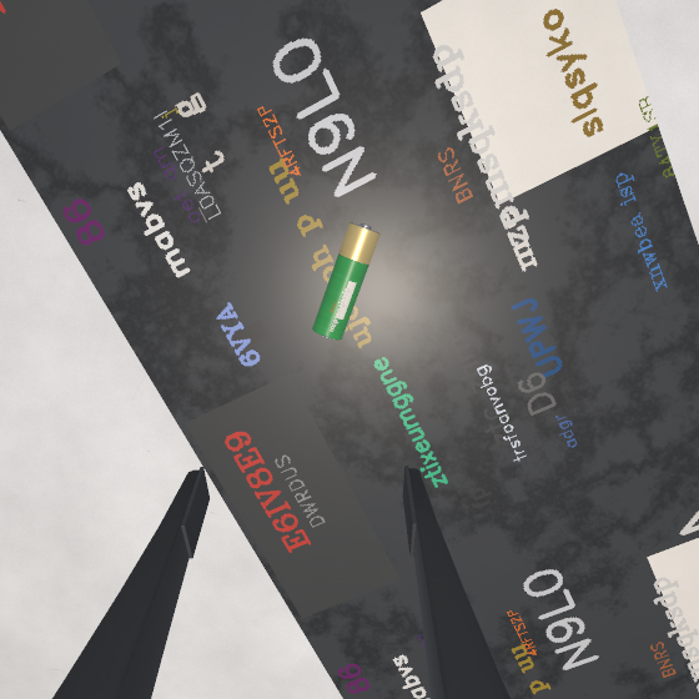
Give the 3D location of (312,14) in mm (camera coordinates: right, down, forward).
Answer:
(-15, -136, 213)

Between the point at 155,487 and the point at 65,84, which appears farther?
the point at 155,487

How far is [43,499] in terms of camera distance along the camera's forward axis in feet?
0.90

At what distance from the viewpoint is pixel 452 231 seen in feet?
0.76

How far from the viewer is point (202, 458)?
0.862ft

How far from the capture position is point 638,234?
228 mm

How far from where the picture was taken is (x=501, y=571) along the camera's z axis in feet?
0.89

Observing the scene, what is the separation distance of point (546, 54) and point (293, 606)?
289mm

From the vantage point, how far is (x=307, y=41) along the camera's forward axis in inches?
8.47

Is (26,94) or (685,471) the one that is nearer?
(26,94)

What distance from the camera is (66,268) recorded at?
0.24 meters

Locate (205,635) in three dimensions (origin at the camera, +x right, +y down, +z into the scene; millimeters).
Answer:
(-80, 159, 290)

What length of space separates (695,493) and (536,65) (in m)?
0.21

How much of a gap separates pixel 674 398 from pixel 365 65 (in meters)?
0.20

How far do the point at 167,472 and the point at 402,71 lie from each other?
0.712 ft

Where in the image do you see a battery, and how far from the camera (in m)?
[346, 281], 0.224 m

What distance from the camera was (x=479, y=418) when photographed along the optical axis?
0.25 m
